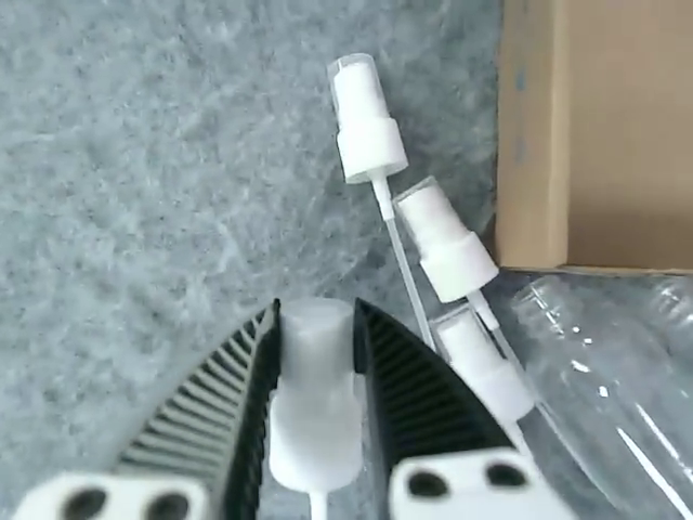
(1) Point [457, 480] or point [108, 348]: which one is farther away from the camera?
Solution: In terms of distance to the camera, between point [457, 480] and point [108, 348] the larger belongs to point [108, 348].
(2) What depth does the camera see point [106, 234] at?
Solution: The distance from the camera to point [106, 234] is 182 mm.
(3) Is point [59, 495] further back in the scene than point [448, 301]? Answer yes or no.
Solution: no
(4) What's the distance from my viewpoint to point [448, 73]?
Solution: The estimated depth of point [448, 73] from the camera is 176 mm.
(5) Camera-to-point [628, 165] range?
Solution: In camera coordinates, point [628, 165] has a depth of 176 mm.
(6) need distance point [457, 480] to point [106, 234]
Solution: In the real scene, point [457, 480] and point [106, 234] are separated by 156 mm, point to point.
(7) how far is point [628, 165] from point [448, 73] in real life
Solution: The vector from point [448, 73] to point [628, 165] has a length of 73 mm.
